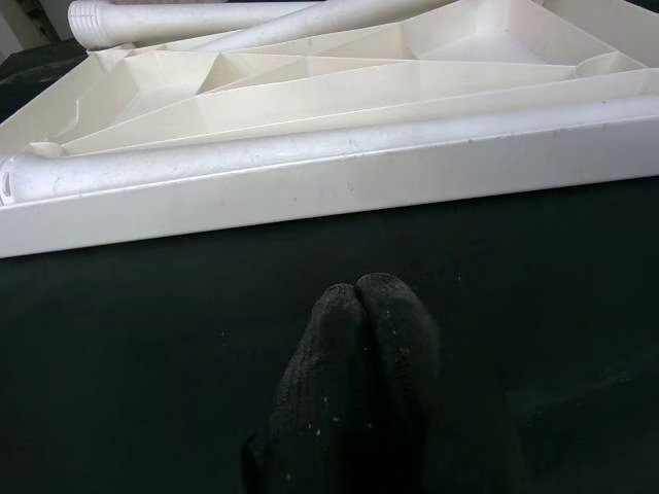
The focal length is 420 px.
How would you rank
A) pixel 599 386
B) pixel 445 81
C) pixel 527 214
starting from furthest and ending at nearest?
1. pixel 445 81
2. pixel 527 214
3. pixel 599 386

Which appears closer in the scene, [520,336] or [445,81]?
[520,336]

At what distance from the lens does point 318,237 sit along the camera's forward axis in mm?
155

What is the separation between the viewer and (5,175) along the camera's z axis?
0.613ft

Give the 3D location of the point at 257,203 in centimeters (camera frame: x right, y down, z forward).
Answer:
(-2.8, -1.6, 15.3)

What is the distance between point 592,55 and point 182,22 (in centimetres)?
35.2

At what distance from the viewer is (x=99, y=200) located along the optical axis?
0.601ft

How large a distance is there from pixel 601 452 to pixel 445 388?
7.1 centimetres

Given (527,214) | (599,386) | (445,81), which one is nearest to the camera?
(599,386)

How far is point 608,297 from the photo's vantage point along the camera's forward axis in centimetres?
12.7

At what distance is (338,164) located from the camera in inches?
5.83

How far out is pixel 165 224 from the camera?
160 mm

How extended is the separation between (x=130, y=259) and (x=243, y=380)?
7.5cm

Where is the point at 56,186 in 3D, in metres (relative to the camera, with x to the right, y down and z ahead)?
(-0.123, -0.027, 0.185)

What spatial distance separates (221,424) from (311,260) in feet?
0.20

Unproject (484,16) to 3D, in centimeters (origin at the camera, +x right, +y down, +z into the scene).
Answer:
(11.3, -17.4, 31.6)

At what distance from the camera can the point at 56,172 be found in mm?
186

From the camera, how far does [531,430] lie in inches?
4.02

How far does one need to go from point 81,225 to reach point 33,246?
2.5 cm

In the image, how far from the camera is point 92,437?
0.12 metres

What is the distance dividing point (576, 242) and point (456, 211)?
40 mm

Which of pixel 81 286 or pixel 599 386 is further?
pixel 81 286

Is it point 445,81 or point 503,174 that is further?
point 445,81
